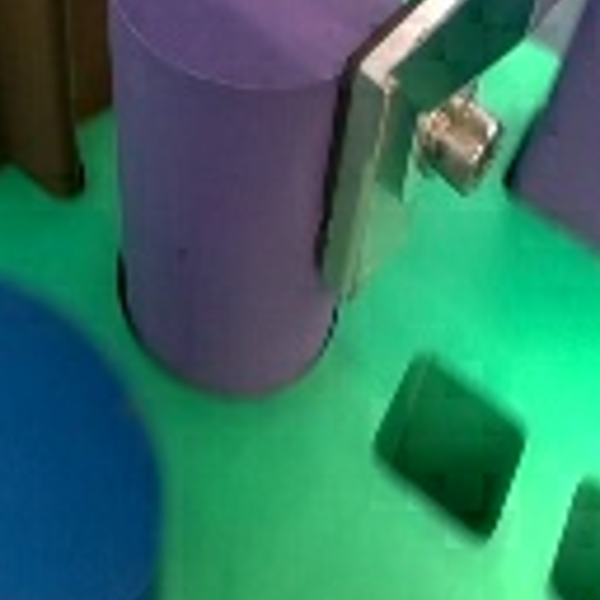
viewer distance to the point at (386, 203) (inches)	4.8
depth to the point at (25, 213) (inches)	6.8
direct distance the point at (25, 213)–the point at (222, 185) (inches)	3.1
